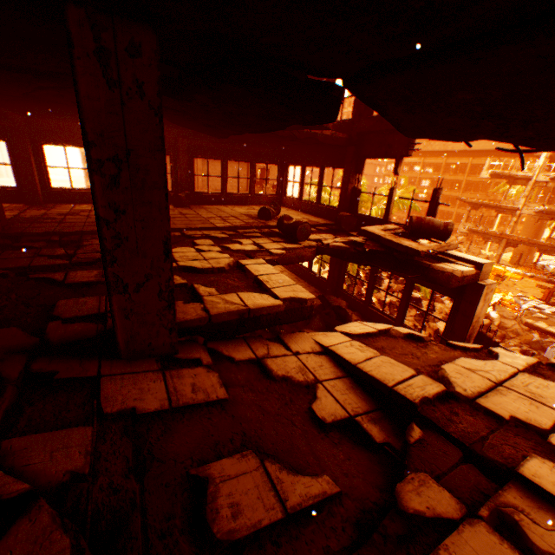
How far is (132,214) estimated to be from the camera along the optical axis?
2479 mm

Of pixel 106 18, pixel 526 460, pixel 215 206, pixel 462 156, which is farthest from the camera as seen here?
pixel 462 156

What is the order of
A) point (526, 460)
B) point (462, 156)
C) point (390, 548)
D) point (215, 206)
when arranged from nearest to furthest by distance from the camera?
point (390, 548) → point (526, 460) → point (215, 206) → point (462, 156)

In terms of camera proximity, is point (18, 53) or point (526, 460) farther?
point (18, 53)

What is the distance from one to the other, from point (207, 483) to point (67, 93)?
599 cm

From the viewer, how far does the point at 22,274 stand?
4383mm

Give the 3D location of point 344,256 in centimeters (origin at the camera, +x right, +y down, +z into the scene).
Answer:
(178, -56, 735)

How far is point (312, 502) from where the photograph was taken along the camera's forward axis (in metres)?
1.96

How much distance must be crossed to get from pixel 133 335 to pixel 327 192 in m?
22.9

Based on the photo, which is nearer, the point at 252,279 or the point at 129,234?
the point at 129,234

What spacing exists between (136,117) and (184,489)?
2813mm

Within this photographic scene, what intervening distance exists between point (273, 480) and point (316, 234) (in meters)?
7.30

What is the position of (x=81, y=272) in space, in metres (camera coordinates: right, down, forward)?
(-3.14, -0.08, 4.45)

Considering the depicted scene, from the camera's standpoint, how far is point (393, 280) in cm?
2969

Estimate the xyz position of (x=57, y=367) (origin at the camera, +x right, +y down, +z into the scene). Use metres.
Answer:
(-2.04, 0.83, 2.58)

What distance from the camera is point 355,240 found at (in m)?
8.04

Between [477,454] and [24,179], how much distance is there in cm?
1290

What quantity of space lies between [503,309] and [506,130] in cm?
2642

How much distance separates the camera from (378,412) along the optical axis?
3029 mm

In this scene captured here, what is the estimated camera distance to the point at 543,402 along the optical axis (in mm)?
2807

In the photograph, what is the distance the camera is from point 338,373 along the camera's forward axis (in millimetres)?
3574

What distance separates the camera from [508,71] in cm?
219

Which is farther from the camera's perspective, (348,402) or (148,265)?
(348,402)
